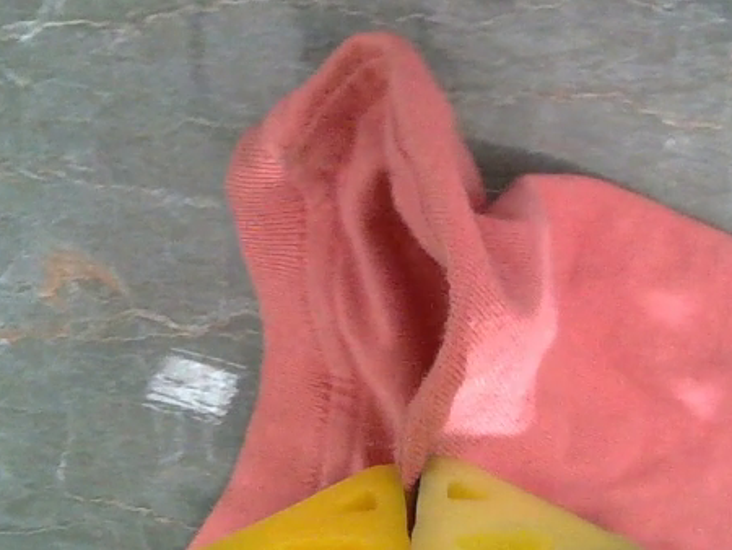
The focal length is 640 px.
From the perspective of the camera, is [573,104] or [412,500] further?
[573,104]

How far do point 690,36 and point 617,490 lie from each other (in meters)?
0.113

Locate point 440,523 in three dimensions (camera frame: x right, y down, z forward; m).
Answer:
(0.008, 0.028, 0.072)

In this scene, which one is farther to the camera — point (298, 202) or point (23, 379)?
point (23, 379)

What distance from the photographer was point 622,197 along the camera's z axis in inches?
5.66

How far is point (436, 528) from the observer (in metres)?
0.071

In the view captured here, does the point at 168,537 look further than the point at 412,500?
Yes

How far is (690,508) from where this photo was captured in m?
0.167

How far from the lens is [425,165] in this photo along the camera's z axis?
121mm

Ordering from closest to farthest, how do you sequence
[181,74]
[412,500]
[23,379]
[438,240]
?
[412,500] < [438,240] < [181,74] < [23,379]

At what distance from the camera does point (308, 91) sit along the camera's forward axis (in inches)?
5.35

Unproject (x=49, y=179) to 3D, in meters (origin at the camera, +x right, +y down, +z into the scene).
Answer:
(-0.072, -0.022, 0.150)

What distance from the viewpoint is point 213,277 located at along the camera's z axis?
0.515 feet

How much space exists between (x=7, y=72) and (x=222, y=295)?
67 mm

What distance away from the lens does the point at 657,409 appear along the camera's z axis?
0.156 metres

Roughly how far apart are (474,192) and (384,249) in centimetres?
2.5

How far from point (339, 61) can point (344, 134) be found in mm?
15

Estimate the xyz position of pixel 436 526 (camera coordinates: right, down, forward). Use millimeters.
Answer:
(8, 28, 71)

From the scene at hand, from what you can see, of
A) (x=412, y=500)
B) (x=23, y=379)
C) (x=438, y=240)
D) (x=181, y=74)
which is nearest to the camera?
(x=412, y=500)

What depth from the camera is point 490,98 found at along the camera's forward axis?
143 mm

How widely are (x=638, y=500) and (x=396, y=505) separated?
11.5cm

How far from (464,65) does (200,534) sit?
0.141 m

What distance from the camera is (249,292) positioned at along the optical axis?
158mm
